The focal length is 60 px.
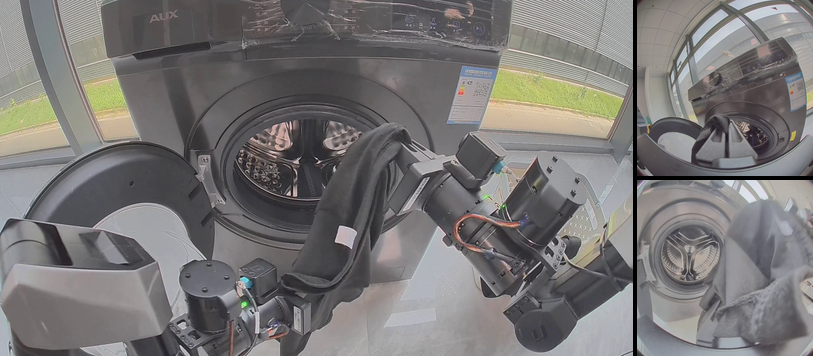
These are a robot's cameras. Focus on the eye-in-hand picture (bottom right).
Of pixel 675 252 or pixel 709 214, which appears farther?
pixel 675 252

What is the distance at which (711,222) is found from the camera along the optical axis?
184 mm

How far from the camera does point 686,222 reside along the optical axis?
139 mm

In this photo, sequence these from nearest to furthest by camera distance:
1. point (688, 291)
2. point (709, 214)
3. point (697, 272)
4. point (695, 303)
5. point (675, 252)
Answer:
point (709, 214) < point (688, 291) < point (695, 303) < point (675, 252) < point (697, 272)

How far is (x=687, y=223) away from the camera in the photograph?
141 mm

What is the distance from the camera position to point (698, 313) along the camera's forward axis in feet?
1.257

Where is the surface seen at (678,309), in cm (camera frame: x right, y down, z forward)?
(-27.7, 24.3, 24.8)

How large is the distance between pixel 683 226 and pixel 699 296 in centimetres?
34.8

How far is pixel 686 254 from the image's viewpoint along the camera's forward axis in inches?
16.29

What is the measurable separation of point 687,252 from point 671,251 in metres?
0.130

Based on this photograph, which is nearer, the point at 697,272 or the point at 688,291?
the point at 688,291

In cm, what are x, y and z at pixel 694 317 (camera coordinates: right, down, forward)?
(-25.2, 40.5, 36.8)

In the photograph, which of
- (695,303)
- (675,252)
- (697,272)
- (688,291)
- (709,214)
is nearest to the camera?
(709,214)

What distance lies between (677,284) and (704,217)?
31.4 cm

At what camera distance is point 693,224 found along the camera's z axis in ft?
0.502

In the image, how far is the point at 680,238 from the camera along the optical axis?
1.126 ft

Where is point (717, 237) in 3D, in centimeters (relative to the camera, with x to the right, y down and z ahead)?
(-3.1, -13.2, 23.5)

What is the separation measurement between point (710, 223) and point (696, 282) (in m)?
0.316

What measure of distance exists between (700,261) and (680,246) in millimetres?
225

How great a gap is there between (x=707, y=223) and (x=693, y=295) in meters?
0.342

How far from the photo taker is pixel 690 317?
349 millimetres

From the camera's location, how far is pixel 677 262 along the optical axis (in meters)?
0.415

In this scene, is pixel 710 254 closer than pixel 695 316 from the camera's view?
No
